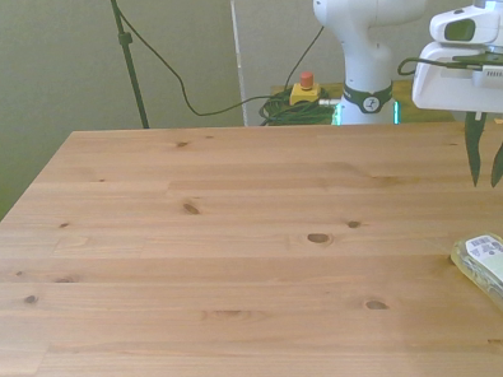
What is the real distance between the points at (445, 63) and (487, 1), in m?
0.077
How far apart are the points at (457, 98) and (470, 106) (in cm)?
1.8
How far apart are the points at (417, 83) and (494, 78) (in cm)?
8.5
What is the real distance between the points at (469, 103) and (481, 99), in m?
0.014
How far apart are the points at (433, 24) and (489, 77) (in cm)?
8.6
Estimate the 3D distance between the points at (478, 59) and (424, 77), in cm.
6.0
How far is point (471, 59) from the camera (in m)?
0.560
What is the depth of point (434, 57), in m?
0.562
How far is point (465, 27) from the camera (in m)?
0.535
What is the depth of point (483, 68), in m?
0.565
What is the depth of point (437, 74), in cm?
57.4
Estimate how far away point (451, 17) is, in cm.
55.5
